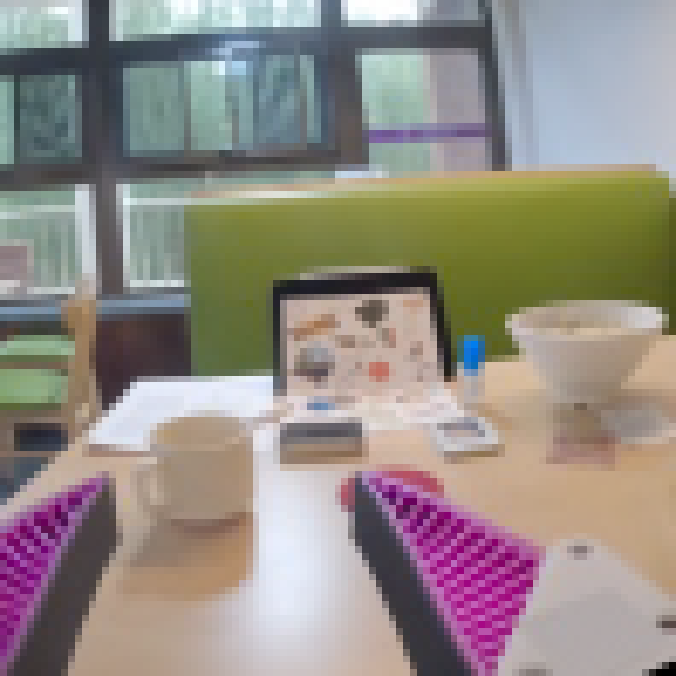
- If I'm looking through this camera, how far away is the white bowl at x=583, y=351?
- Roughly 23.7 in.
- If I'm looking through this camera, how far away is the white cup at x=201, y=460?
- Roughly 17.5 in.
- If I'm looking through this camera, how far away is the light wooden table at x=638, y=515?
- Roughly 16.3 in.
